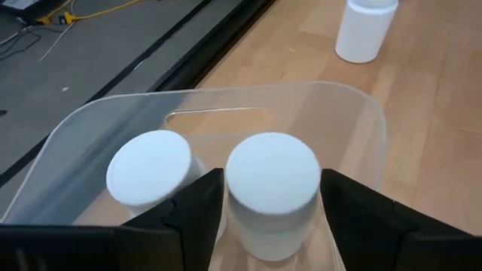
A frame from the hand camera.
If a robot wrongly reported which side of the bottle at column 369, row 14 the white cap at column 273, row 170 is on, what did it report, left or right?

right

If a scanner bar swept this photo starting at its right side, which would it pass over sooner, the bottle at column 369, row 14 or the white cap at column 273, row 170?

the bottle

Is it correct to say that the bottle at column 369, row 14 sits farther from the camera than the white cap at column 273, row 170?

yes

